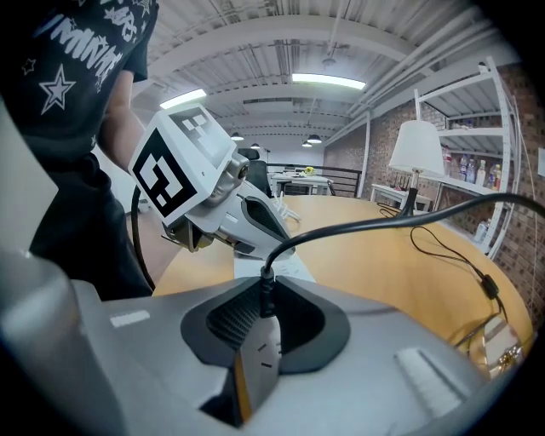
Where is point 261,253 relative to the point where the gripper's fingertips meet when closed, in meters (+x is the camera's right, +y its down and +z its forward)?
(-0.004, -0.009, 0.034)

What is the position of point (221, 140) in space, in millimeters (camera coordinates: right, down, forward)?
(-50, -73, 112)

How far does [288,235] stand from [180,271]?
0.167 metres

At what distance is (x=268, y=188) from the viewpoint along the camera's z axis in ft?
5.312

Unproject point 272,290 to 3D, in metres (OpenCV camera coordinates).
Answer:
(0.001, 0.063, 0.096)

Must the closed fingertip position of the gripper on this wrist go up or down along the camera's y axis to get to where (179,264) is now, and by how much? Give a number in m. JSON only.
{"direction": "down", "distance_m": 0.027}

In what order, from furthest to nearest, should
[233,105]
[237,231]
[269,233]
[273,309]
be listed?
[233,105] → [269,233] → [237,231] → [273,309]

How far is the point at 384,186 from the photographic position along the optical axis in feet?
5.091

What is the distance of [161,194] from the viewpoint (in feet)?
0.262

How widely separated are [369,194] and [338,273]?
3.238 m

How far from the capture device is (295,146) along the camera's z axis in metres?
4.522

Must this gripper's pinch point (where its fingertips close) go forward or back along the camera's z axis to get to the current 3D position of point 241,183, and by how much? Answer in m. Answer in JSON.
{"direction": "forward", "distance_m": 0.047}

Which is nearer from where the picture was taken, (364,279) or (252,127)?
(364,279)

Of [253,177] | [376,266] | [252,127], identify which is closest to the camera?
[376,266]

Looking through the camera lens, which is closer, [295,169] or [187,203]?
[187,203]

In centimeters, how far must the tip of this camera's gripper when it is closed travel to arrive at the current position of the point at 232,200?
8.0

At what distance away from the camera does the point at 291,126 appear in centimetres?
422.4

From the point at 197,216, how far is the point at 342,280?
0.634 ft

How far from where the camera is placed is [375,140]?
209.5 cm

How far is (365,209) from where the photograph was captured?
0.469 m

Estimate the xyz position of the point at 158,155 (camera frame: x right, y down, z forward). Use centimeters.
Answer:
(-8.2, -4.3, 7.0)

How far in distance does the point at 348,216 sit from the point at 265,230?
0.351 meters

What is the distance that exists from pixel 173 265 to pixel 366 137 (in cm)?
367.8

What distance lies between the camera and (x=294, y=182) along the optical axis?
1504 millimetres

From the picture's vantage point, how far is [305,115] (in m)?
3.398

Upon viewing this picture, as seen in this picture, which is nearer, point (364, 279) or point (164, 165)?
point (164, 165)

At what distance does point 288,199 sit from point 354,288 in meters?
0.453
